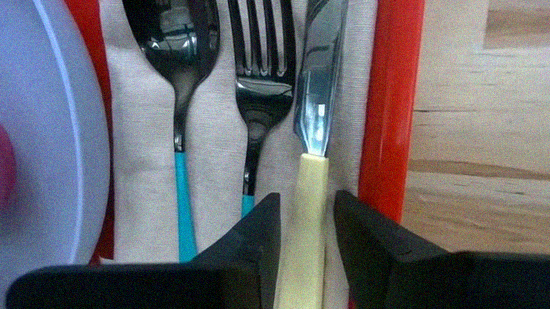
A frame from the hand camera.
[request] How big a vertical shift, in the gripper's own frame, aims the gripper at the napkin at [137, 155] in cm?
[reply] up by 1.1 centimetres
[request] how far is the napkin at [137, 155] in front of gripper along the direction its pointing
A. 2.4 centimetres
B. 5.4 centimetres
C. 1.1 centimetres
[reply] A.
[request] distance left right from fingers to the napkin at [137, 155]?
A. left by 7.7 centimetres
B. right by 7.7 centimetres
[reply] A.
